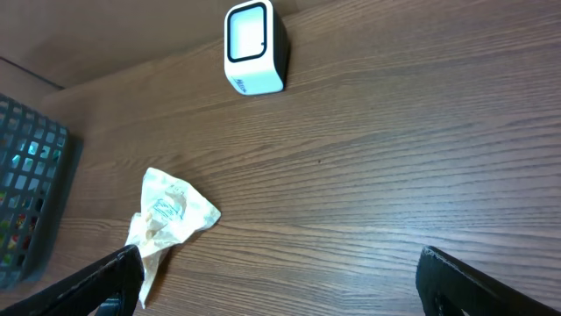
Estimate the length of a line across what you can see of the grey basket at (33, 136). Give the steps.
Actual size: about 32.1 cm
Edge pixels: (34, 111), (34, 269)
Apparent size = 269 - 111 = 158 px
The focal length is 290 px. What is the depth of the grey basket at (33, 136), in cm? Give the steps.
Depth = focal length * actual size / apparent size = 290 * 32.1 / 158 = 58.9 cm
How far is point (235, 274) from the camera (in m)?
0.393
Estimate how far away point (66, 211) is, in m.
0.627
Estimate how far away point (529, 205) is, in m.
0.277
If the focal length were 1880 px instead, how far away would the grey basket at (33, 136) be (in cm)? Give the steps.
Depth = focal length * actual size / apparent size = 1880 * 32.1 / 158 = 381.9 cm
